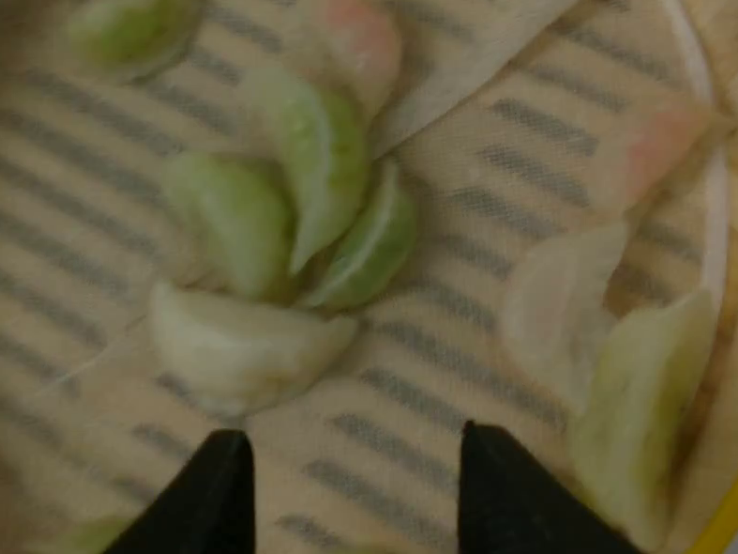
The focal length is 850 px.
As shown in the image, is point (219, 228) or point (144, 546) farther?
point (219, 228)

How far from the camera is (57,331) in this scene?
0.243 m

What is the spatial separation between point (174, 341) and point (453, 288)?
0.079 metres

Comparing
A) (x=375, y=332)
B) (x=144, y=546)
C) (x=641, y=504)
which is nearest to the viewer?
(x=144, y=546)

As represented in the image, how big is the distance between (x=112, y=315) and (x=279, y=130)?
72mm

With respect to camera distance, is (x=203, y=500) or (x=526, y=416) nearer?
(x=203, y=500)

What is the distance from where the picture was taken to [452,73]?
0.822 feet

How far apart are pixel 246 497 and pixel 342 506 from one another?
130 mm

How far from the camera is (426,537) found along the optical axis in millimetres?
227

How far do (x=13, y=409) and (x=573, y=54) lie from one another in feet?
0.618

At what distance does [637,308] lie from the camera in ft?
0.761

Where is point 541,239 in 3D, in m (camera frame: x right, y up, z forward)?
(0.049, 0.011, 0.244)

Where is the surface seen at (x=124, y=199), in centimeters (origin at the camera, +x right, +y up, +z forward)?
(-7.3, 2.3, 24.9)

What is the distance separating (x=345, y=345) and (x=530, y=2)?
0.113 metres

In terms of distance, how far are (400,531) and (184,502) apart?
0.145 metres

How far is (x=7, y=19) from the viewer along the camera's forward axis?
0.255m

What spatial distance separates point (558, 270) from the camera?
24.1 cm

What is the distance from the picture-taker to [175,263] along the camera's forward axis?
0.233m

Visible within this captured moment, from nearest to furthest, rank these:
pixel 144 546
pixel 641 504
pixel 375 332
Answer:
pixel 144 546
pixel 641 504
pixel 375 332

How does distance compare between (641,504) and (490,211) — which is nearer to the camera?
(641,504)

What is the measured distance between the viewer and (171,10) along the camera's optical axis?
0.828 feet

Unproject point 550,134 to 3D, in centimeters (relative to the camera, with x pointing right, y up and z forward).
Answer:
(5.2, 4.1, 24.8)

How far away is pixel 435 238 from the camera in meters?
0.245
